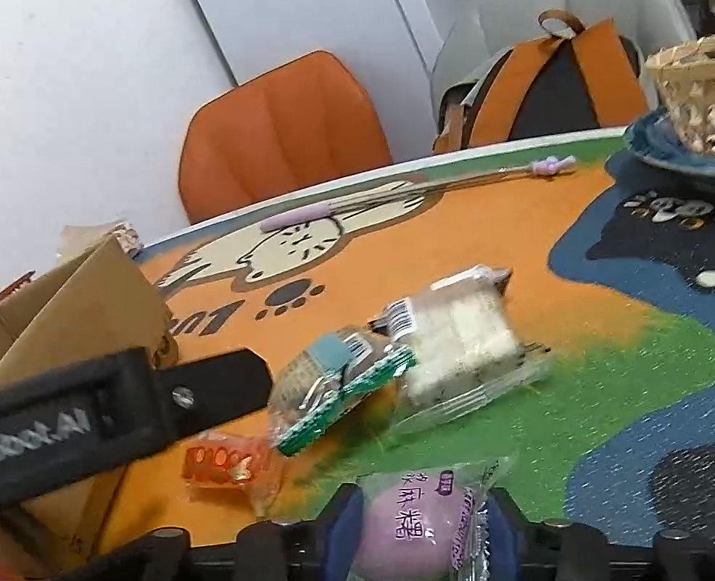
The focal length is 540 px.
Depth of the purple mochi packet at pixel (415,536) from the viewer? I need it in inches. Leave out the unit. 4.8
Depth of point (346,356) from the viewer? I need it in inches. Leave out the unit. 8.3
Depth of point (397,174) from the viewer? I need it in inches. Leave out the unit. 20.7
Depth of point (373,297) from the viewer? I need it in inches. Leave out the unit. 12.8
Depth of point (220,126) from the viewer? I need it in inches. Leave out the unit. 47.0
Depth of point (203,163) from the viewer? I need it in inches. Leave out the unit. 46.3
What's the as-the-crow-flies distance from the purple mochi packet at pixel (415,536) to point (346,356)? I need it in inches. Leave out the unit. 3.8
